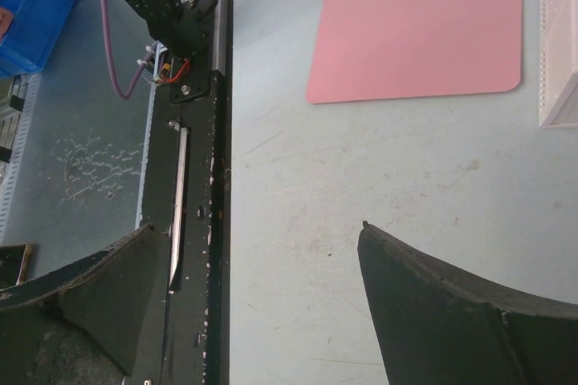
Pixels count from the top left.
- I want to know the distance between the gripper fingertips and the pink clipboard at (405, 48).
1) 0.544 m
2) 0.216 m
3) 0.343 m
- 3
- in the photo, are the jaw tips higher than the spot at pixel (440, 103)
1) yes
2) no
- 2
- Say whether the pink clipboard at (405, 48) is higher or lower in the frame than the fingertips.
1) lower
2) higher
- 2
